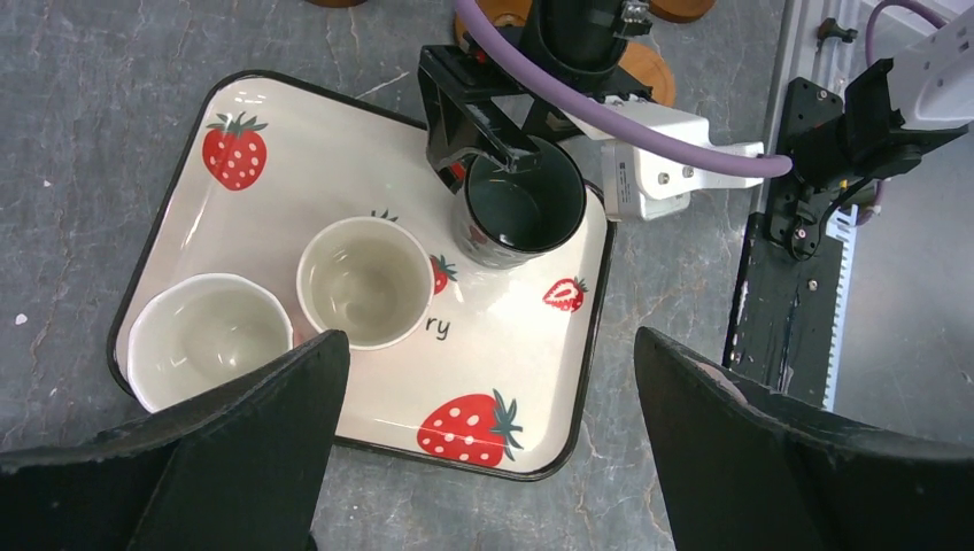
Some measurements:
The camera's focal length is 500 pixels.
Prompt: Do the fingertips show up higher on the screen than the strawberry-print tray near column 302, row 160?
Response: No.

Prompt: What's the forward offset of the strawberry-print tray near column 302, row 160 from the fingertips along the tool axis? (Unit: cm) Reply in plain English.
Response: 25 cm or so.

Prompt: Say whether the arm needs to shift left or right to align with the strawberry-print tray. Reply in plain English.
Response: Pretty sure it's left.

